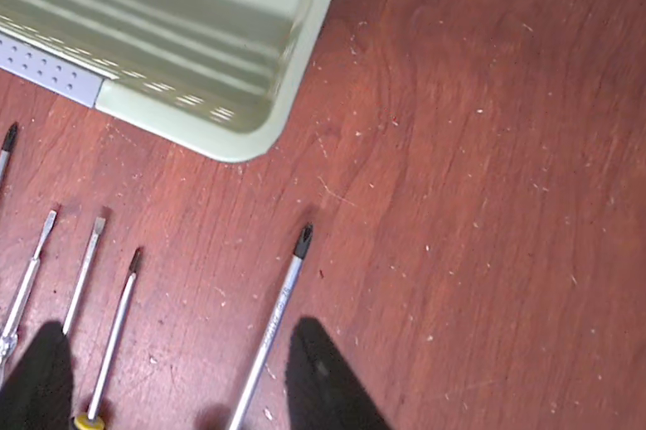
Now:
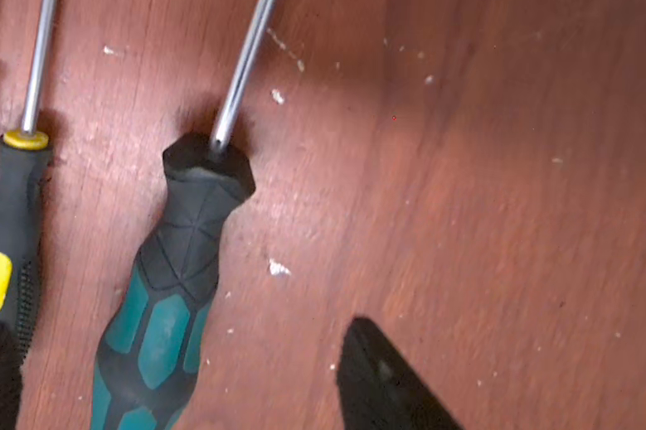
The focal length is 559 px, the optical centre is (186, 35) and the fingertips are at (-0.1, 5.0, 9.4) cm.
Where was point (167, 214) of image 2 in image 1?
out of view
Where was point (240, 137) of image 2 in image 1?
out of view
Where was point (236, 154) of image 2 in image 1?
out of view
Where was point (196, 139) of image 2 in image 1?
out of view
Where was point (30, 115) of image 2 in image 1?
[94, 405]
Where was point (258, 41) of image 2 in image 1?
[257, 373]
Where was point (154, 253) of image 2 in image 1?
out of view
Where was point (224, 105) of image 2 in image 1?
[231, 421]
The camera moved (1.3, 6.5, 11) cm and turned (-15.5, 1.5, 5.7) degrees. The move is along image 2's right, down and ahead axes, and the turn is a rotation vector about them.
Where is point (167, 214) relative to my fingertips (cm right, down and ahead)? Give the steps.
Match in image 1: out of view, so can't triangulate
Estimated depth ≈ 16.7 cm
Right of the camera ≈ -0.6 cm
Down from the camera ≈ 5.0 cm
Offset = (right, down, depth) − fingertips = (-0.6, 5.0, 16.7) − (-0.1, 5.0, 9.4) = (-0.5, 0.0, 7.3) cm
Between the fingers? no
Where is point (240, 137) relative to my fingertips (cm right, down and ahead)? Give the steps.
Match in image 1: out of view, so can't triangulate
Estimated depth ≈ 18.1 cm
Right of the camera ≈ 1.8 cm
Down from the camera ≈ 3.1 cm
Offset = (right, down, depth) − fingertips = (1.8, 3.1, 18.1) − (-0.1, 5.0, 9.4) = (1.9, -1.9, 8.7) cm
Between the fingers? no
